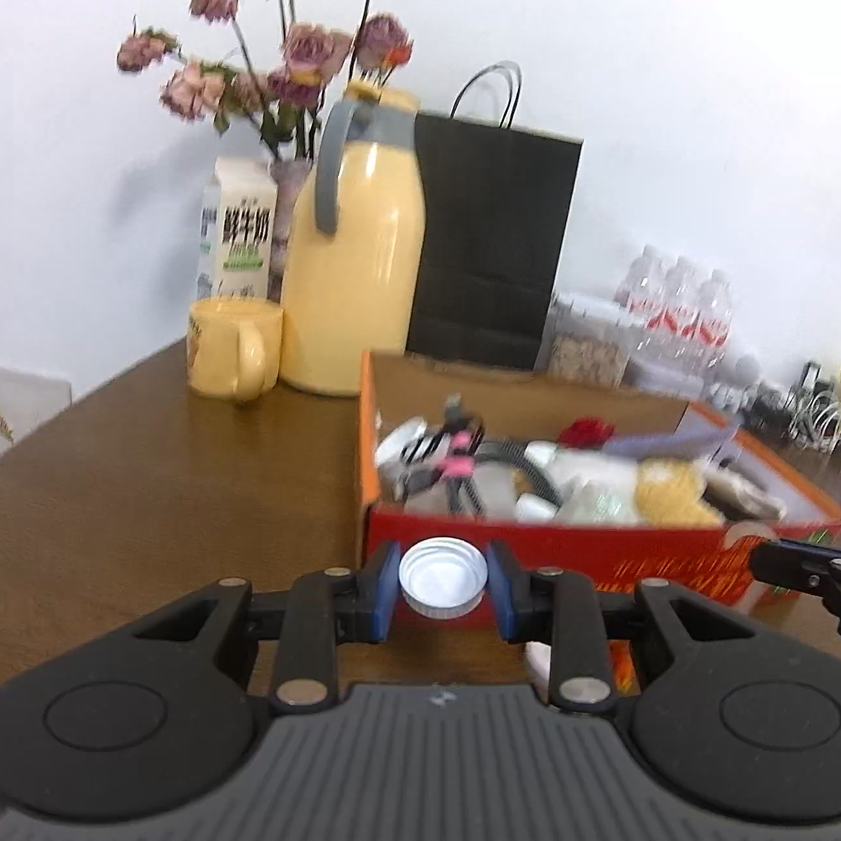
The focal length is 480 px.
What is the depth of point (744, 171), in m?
0.595
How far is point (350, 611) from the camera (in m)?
0.094
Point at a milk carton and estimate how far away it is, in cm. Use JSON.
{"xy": [237, 226], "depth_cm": 47.7}
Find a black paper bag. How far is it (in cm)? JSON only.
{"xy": [494, 239], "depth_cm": 55.6}
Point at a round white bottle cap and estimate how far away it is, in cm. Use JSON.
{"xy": [443, 585], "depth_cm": 13.1}
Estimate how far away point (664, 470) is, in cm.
30.4
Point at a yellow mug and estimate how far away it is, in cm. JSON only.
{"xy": [231, 350], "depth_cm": 39.7}
